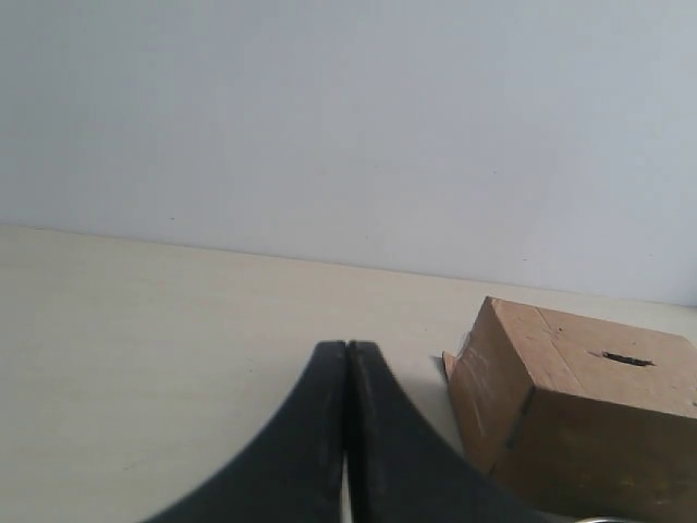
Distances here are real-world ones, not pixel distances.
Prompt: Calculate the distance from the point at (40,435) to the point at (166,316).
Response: approx. 7.1 inches

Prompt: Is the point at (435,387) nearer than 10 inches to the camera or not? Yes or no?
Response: no

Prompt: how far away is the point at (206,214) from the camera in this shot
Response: approx. 26.9 inches

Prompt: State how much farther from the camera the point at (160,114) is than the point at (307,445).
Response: approx. 21.4 inches

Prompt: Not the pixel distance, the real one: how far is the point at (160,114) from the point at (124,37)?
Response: approx. 3.4 inches

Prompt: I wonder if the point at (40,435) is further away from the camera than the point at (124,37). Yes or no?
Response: no

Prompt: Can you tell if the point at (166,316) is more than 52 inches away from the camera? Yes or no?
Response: no

